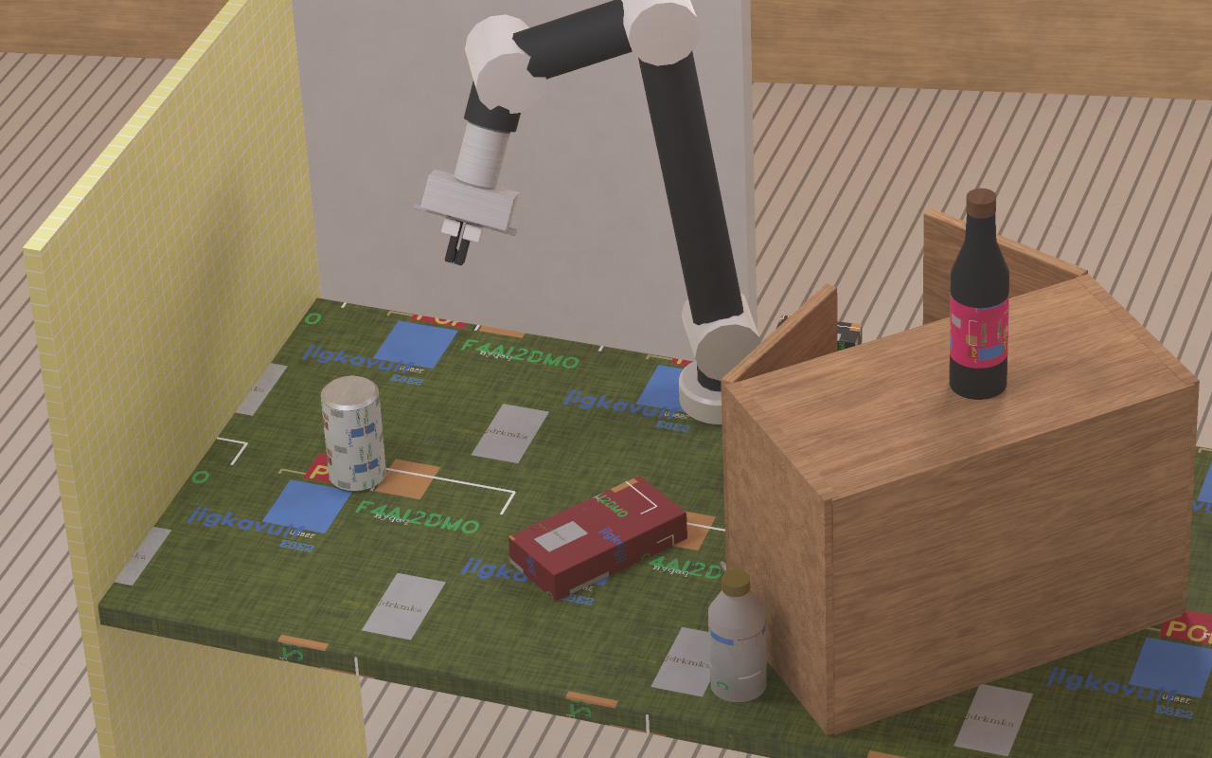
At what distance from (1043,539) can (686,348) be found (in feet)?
5.798

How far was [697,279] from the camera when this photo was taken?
175.34 inches

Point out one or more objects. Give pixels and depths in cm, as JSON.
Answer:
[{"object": "bottle", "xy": [979, 305], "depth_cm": 397.9}, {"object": "can", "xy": [353, 433], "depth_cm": 442.2}]

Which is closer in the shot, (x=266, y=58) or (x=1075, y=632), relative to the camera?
(x=1075, y=632)

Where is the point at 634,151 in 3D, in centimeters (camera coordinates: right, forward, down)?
(4.2, 562.5, -32.8)

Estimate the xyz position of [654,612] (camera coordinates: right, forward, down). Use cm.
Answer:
(5.3, 427.5, 25.5)

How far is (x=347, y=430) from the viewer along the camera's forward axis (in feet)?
14.501

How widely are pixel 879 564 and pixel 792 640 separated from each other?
16.9 centimetres

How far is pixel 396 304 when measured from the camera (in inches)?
233.87

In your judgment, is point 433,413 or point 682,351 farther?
point 682,351

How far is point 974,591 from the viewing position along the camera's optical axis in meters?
4.074

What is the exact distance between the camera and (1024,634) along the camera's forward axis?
4140 millimetres

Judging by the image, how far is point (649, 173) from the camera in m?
5.640

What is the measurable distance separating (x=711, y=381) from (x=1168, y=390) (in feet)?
2.215

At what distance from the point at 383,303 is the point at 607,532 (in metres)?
1.676

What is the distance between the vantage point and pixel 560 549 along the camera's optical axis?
431.2 cm

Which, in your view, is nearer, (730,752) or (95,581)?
(95,581)

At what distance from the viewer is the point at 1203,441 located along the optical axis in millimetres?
5843
